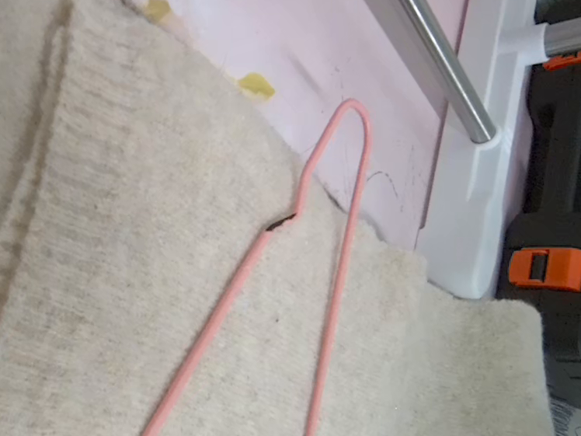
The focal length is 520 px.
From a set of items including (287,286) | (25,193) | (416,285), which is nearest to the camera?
(25,193)

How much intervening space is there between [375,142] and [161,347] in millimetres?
250

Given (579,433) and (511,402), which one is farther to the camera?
(579,433)

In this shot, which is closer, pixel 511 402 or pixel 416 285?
pixel 416 285

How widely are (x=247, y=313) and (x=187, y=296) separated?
0.128ft

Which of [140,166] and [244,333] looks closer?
[140,166]

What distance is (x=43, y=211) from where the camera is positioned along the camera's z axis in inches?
5.97

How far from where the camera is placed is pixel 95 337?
0.166 meters

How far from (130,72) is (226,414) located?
137 millimetres

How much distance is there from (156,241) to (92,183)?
0.113 ft

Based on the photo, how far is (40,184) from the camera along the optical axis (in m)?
0.151

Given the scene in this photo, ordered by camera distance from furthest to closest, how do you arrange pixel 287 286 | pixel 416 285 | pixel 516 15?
pixel 516 15
pixel 416 285
pixel 287 286

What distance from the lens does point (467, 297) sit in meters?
0.431

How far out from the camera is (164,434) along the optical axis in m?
0.194

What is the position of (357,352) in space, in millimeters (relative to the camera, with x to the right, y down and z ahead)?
(34, 72, 316)

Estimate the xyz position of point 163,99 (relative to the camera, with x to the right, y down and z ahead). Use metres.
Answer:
(-0.047, -0.041, 0.193)

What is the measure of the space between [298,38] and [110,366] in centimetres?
21.9

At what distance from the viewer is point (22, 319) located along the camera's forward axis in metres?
0.144

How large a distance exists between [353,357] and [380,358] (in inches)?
1.15

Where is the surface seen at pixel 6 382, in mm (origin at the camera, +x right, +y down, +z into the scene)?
(-85, 47, 139)

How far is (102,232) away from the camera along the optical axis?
0.557ft

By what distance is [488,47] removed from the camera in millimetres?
502

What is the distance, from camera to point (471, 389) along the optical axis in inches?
16.56
